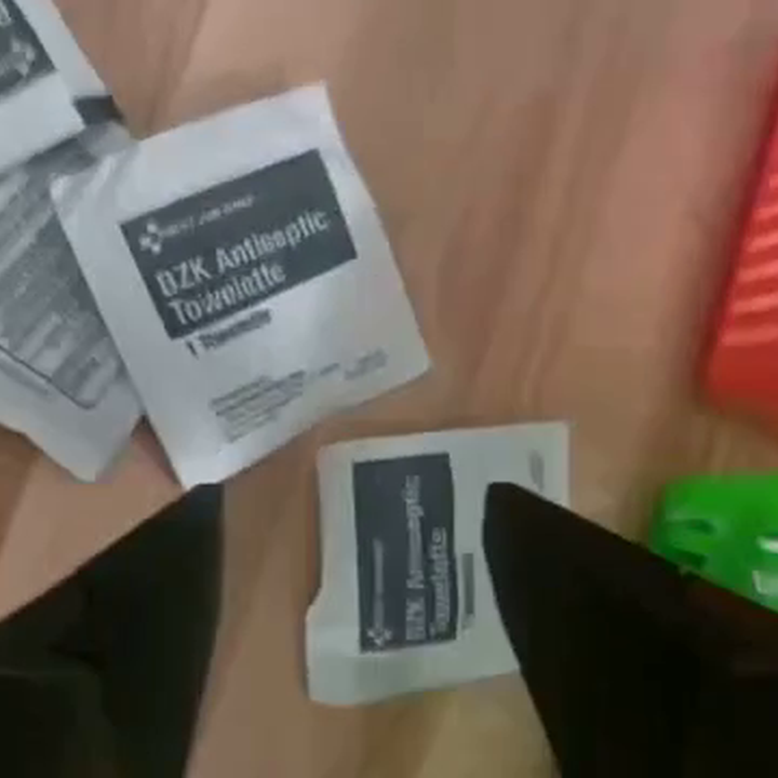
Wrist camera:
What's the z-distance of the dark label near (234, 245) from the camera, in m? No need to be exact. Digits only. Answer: 0.12
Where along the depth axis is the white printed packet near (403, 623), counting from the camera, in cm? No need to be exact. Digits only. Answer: 14
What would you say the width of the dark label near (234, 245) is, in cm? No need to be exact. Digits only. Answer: 2
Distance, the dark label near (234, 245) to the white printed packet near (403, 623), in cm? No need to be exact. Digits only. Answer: 8
